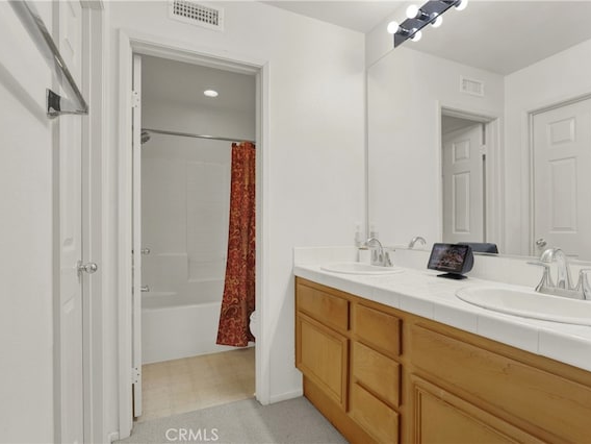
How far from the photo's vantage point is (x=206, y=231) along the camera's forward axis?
3.61 meters

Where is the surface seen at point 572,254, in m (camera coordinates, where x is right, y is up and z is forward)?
(1.03, -0.12, 1.23)

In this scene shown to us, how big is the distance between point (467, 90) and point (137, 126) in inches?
68.7

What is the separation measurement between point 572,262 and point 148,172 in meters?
3.36

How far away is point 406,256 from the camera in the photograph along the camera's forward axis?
2041 millimetres

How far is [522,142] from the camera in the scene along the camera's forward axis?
55.5 inches

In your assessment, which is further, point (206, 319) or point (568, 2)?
point (206, 319)

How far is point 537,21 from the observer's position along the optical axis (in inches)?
53.6

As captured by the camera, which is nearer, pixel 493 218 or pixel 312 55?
pixel 493 218

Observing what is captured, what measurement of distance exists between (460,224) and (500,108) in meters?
0.58

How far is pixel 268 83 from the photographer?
2027 millimetres

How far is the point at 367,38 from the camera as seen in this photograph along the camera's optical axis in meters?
2.33

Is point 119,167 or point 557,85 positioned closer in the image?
point 557,85

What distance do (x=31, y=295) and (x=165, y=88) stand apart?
2741mm

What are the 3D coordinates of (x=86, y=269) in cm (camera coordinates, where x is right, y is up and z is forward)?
(-85, -19, 135)

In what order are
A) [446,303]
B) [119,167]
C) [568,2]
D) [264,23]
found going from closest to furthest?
[446,303] < [568,2] < [119,167] < [264,23]

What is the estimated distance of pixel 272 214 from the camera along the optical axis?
204 centimetres

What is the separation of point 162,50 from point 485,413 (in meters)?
2.11

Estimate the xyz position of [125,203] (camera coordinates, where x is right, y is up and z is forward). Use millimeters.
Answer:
(-874, 94, 1705)

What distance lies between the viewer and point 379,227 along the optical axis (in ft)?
7.38

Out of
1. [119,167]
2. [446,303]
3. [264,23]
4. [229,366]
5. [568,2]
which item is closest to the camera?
[446,303]

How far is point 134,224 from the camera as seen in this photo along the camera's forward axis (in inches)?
71.2

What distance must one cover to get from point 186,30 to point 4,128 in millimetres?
1540
